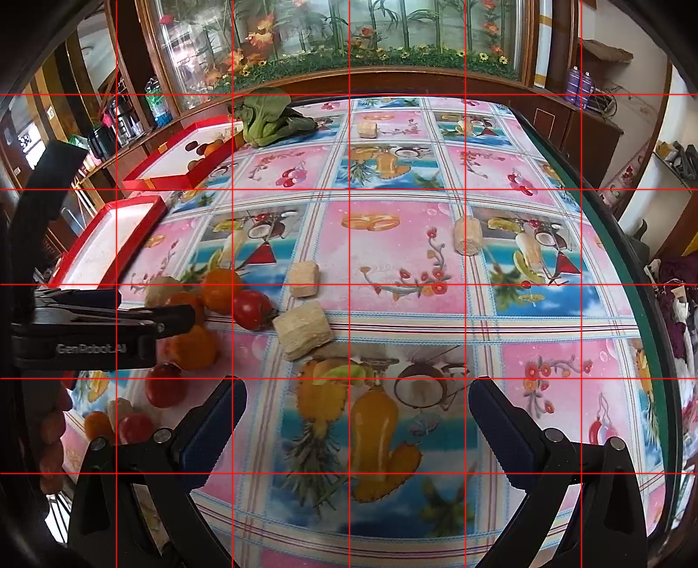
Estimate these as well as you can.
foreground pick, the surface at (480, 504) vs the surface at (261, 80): surface at (480, 504)
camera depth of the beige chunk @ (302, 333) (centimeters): 16.4
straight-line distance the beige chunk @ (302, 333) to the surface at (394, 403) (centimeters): 7.2
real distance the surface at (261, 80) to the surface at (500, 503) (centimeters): 151.0
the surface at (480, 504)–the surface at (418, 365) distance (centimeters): 10.1
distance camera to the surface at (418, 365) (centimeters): 16.8
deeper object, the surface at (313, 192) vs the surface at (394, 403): surface at (313, 192)
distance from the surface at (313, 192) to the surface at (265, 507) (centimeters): 29.2
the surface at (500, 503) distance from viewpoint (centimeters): 10.8
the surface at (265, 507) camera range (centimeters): 12.1
